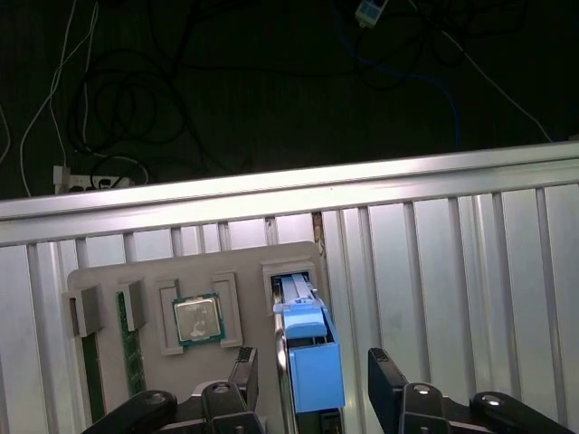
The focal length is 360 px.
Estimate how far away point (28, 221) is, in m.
0.295
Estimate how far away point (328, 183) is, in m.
0.306
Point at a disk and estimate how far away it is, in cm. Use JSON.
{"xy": [312, 348], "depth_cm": 14.6}
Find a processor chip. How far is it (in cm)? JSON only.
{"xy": [197, 319], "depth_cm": 28.0}
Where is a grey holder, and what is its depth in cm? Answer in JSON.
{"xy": [109, 281], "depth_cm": 28.9}
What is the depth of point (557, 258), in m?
0.314
